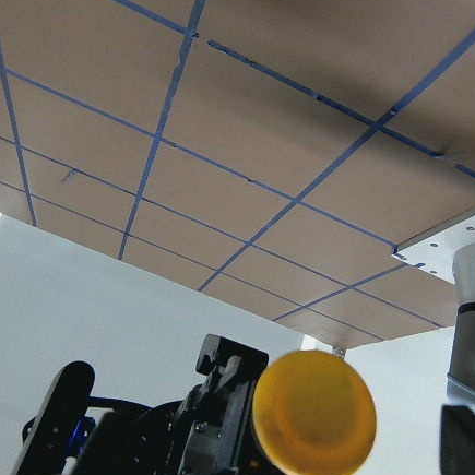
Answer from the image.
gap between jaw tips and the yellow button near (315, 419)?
0.4 inches
